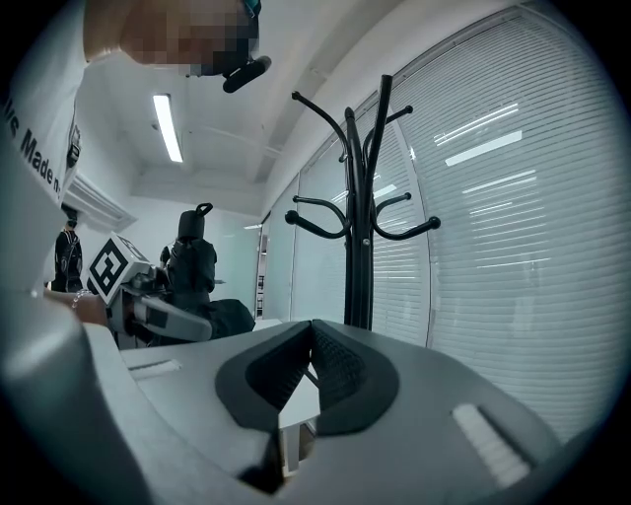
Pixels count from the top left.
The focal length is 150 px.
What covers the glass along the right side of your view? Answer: Horizontal slatted blinds cover the glass on the right side.
Which lies at a shorter distance from the camera: the black coat rack seen at (360,198) or pixel (227,197)? Answer: black coat rack seen at (360,198)
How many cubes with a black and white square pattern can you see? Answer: You can see one cube with that pattern.
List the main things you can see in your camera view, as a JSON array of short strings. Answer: ["coat rack", "window blinds", "ceiling light", "cube with a black and white marker pattern", "gripper jaws", "person in a white shirt"]
Tell me the distance from the camera to pixel (222,209). Answer in metres. No need to be exact. Number only. Answer: 3.3
How much further away from here is pixel (259,244) than pixel (330,346) in metres? No need to be exact. Number only. Answer: 3.5
